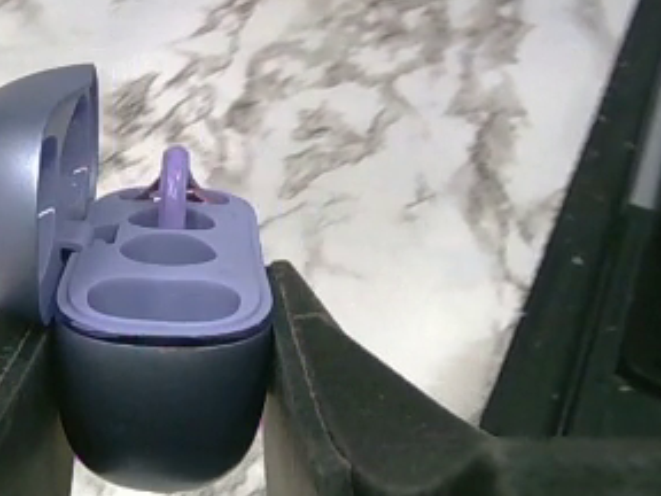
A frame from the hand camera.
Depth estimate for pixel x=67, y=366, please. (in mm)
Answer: 104 millimetres or so.
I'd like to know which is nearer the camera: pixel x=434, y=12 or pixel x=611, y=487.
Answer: The nearer one is pixel x=611, y=487.
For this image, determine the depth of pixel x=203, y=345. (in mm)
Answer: It's about 102 millimetres away.
